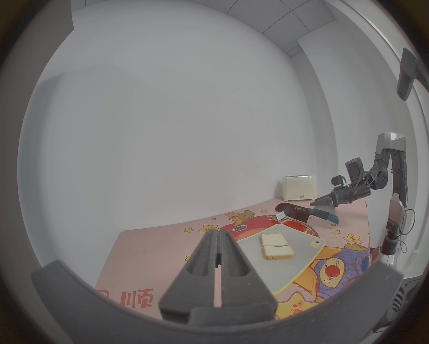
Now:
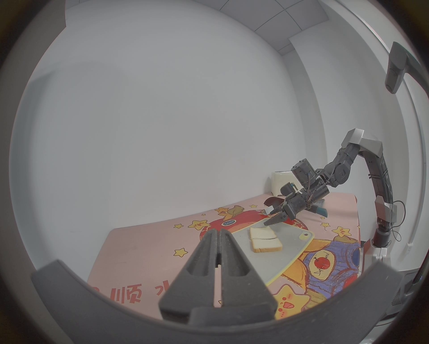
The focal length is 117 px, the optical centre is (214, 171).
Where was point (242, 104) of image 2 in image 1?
[253, 108]
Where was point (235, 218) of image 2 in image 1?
[246, 223]
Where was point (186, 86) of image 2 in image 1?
[198, 90]
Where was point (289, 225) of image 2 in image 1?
[301, 232]
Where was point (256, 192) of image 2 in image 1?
[266, 197]
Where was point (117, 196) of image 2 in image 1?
[128, 198]
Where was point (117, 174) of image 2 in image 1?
[128, 177]
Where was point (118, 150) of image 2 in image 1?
[130, 153]
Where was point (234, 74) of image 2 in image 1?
[244, 77]
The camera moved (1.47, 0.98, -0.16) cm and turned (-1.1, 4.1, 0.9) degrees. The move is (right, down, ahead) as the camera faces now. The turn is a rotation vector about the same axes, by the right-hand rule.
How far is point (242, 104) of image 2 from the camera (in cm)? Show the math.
Same point in image 1: (253, 108)
Lens distortion: too large to triangulate
Depth by eye: about 71.6 cm
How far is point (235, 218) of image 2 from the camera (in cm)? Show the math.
Same point in image 1: (246, 223)
Lens distortion: too large to triangulate
Depth by eye: about 46.1 cm
